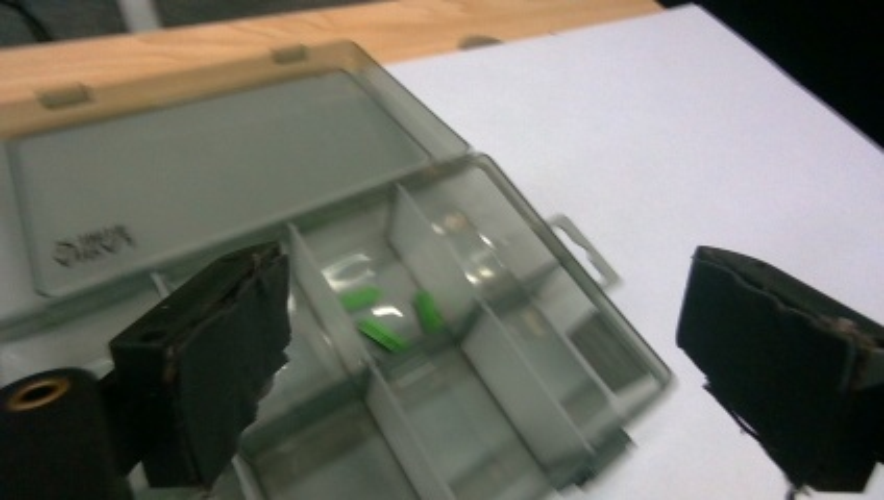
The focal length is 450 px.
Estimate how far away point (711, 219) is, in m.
0.285
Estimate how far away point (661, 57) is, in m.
0.376
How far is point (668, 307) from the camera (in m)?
0.241
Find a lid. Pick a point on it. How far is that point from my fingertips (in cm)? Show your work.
Where the fingertips would meet: at (480, 280), depth: about 11.4 cm
Lid: at (155, 182), depth: about 21.2 cm
Forward = object depth - fingertip depth = 21.2 - 11.4 = 9.8 cm
Right of the fingertips: about -14.5 cm
Down from the fingertips: about -4.0 cm
Straight-line distance = sqrt(forward^2 + right^2 + down^2) = sqrt(9.8^2 + (-14.5)^2 + (-4.0)^2) = 18.0 cm
